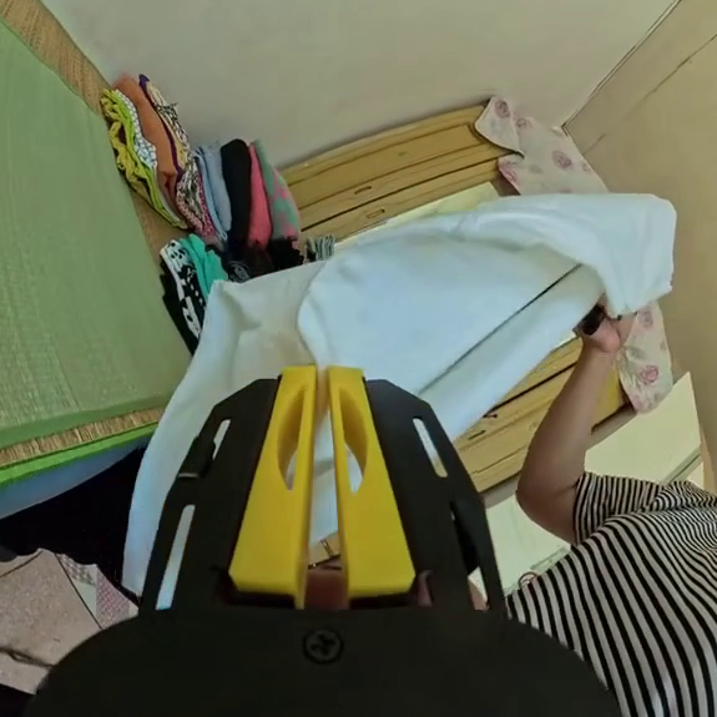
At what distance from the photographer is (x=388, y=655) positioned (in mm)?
43

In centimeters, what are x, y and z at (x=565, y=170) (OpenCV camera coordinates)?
(134.9, -121.1, 187.3)

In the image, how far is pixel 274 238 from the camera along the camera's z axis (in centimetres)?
137.1

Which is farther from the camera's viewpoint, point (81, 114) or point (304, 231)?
point (304, 231)

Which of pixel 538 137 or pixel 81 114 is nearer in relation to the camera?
pixel 81 114

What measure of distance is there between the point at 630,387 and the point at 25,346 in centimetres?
262.9

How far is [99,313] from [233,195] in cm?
105.1

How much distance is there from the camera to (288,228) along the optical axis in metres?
1.359

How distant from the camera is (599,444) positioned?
1.838 metres

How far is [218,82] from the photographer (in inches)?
42.61

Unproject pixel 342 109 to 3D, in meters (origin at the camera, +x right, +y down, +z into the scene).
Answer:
(-0.055, -1.333, 1.610)

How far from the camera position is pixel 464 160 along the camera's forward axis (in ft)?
6.253

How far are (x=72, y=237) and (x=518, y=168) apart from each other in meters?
2.242

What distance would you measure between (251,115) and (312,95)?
0.311m

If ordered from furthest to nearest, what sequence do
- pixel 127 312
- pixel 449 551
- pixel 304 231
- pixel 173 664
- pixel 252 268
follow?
pixel 304 231, pixel 252 268, pixel 127 312, pixel 449 551, pixel 173 664

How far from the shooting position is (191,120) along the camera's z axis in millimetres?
1201

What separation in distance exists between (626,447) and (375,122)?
2.511 meters

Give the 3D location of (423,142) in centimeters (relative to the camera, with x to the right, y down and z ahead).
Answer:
(42.2, -132.2, 192.5)

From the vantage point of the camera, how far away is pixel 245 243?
134.2 centimetres

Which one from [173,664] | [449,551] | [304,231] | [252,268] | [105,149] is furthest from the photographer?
[304,231]

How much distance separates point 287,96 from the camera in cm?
135.1

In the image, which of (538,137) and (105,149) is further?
(538,137)

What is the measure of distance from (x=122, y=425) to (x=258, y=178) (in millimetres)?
1251
